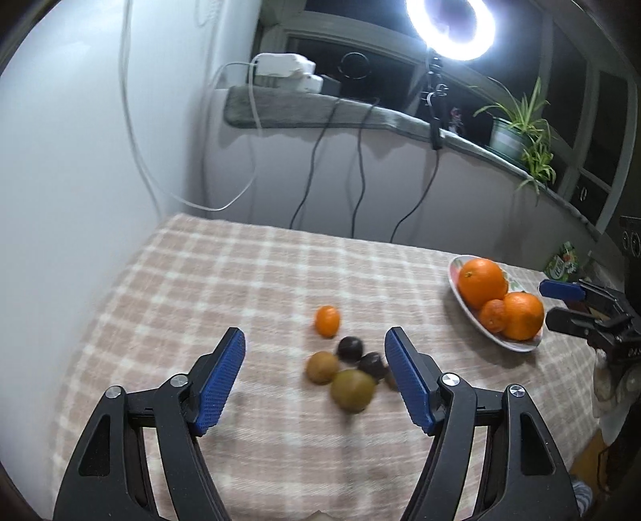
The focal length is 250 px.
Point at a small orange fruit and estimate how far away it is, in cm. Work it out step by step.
Pixel: (328, 317)
Endpoints: (325, 336), (329, 306)
Span in pixels = sqrt((329 - 325)**2 + (336 - 306)**2) = 30 px
True span ~ 2.9 cm
Distance from the camera = focal length * true span / span in pixels = 250 * 2.9 / 30 = 24.2 cm
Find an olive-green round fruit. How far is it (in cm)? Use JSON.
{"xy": [352, 389], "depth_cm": 16.3}
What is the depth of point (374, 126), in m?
0.403
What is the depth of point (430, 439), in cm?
15.0
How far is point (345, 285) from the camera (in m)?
0.282
